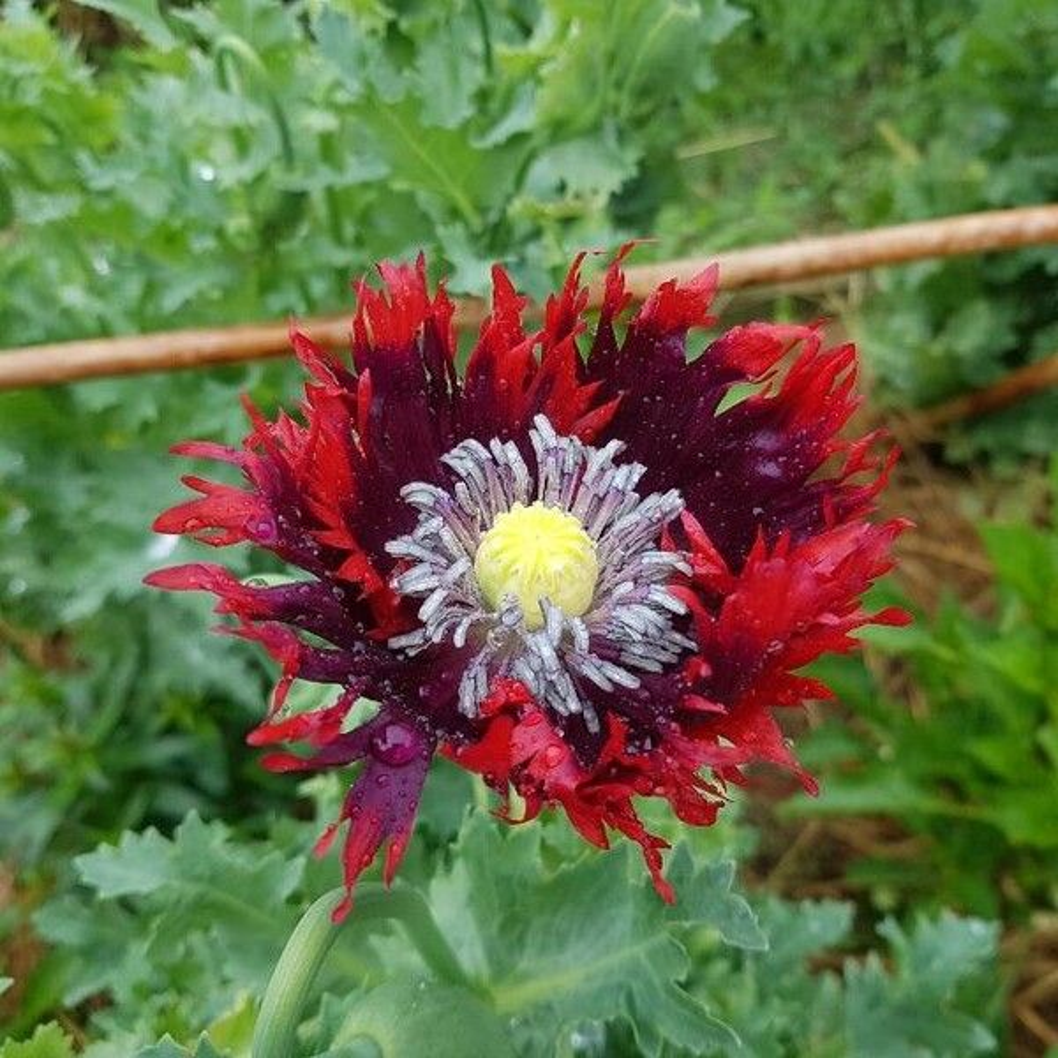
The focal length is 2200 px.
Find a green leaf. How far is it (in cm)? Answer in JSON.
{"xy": [572, 942], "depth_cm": 29.1}
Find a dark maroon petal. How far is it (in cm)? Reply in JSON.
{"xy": [399, 399], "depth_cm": 27.3}
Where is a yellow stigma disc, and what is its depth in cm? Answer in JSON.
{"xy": [538, 561], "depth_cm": 27.6}
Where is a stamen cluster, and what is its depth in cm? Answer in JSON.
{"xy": [559, 632], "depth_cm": 27.2}
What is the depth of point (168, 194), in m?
0.382
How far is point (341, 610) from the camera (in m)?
0.254
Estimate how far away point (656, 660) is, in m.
0.275
